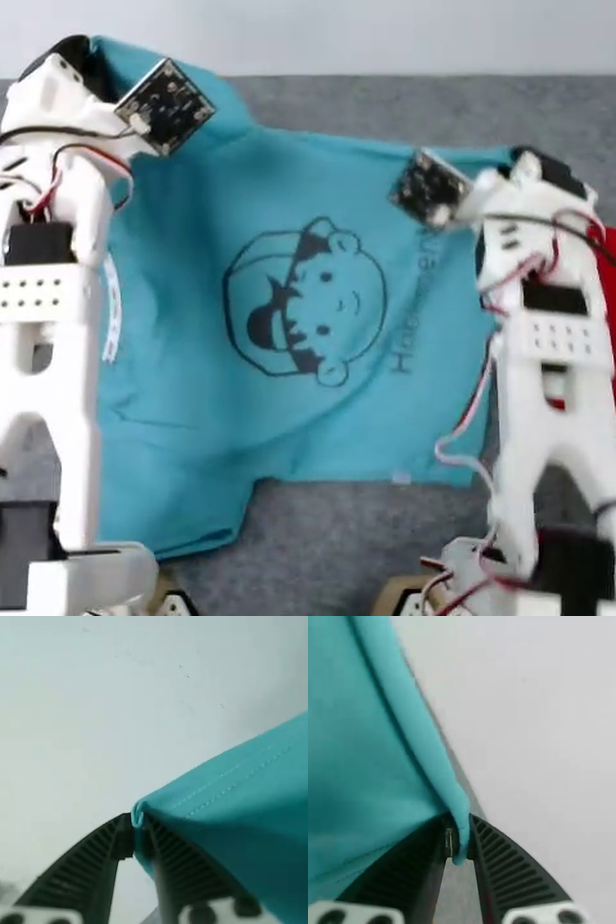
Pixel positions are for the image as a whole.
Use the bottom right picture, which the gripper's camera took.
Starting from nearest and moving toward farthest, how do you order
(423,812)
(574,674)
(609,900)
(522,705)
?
(423,812), (574,674), (522,705), (609,900)

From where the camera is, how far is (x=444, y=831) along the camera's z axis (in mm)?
120

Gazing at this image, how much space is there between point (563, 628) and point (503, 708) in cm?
11.8

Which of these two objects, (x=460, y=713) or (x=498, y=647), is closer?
(x=498, y=647)

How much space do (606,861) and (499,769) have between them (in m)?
0.199

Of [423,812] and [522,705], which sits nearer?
[423,812]

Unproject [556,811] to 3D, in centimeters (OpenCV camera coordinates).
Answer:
(13.3, 5.8, 39.8)

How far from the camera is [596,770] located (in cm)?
36.1

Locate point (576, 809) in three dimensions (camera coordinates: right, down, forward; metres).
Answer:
(0.157, 0.054, 0.387)

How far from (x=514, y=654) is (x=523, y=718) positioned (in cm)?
8.0

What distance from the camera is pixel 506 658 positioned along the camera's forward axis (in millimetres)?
348

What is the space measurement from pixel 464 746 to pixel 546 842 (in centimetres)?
18.5

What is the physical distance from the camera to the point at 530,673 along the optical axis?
34.6 cm

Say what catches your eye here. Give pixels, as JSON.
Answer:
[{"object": "teal shirt", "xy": [349, 763]}]

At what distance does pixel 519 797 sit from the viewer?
0.410 m

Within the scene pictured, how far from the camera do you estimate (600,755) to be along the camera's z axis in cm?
35.3

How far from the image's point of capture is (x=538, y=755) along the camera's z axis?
387mm

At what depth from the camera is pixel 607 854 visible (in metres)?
0.392
